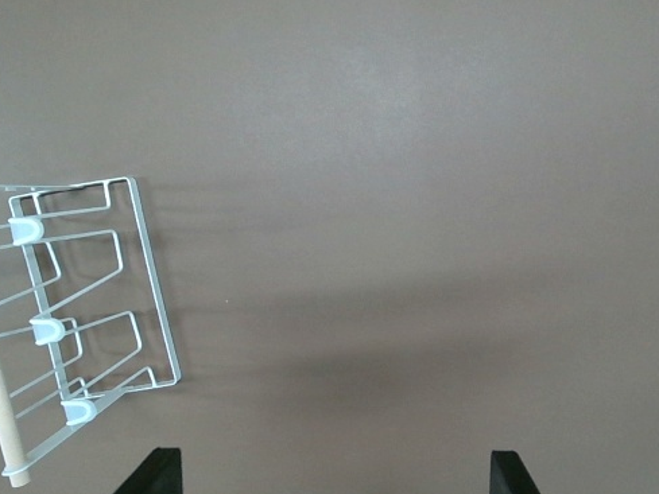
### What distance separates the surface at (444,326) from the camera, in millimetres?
541 mm

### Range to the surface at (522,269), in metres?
0.524 m

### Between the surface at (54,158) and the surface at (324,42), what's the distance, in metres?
0.302 m

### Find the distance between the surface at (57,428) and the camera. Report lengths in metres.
0.605 m

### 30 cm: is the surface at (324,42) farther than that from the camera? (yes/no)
yes

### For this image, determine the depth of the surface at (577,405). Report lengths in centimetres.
53.7 cm

